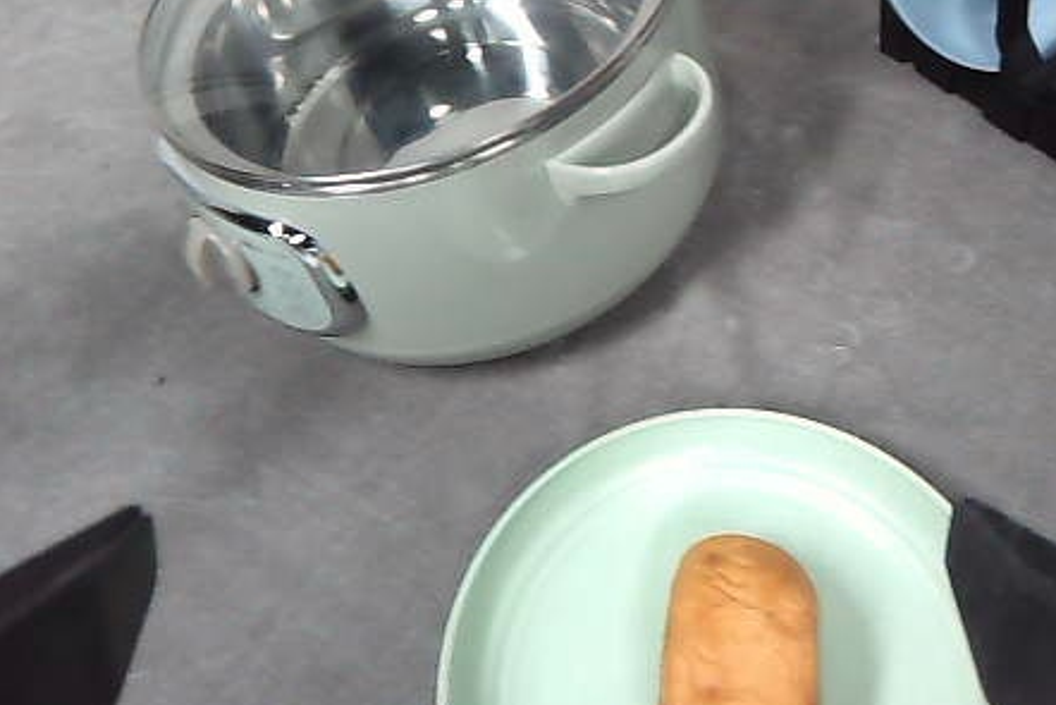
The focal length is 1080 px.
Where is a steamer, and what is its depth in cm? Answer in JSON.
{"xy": [421, 92], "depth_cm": 57.7}
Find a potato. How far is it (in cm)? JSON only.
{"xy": [739, 675], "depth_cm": 33.6}
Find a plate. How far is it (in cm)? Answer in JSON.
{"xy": [555, 665], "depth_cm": 39.7}
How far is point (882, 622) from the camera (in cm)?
38.2
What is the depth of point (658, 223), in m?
0.45
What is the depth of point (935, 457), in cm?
42.3
